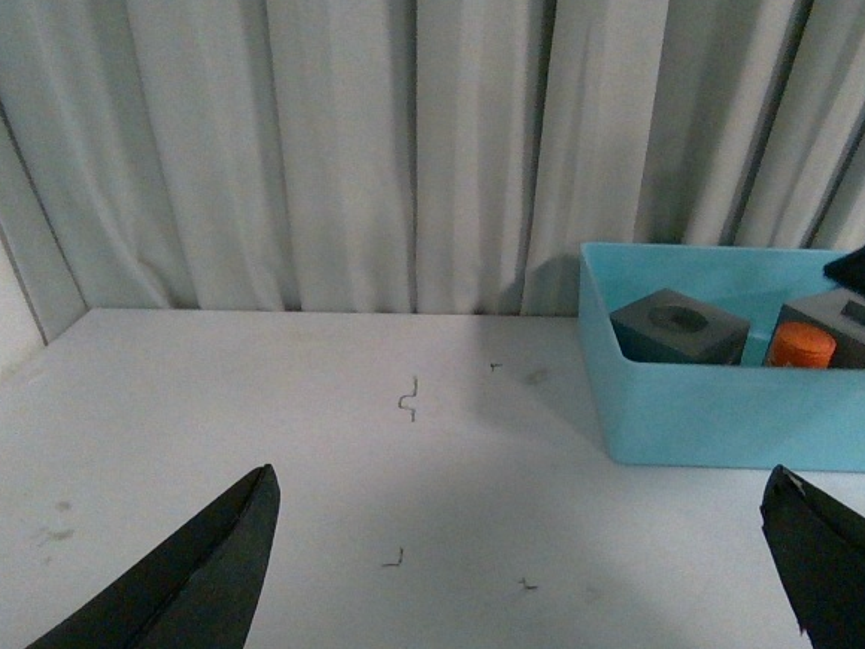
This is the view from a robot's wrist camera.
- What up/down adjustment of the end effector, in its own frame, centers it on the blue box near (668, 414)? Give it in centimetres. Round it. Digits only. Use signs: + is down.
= 20
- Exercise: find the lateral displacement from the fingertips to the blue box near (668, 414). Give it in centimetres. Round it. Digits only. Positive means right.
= 15
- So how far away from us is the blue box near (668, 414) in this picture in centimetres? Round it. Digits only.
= 45
